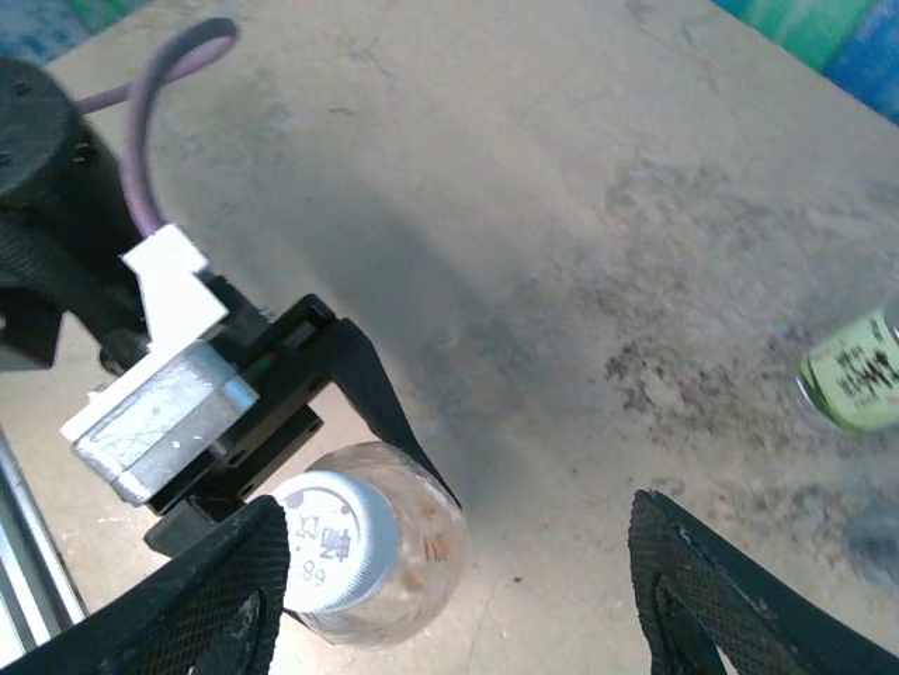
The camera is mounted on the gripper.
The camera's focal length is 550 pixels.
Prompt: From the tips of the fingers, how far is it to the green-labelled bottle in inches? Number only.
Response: 12.0

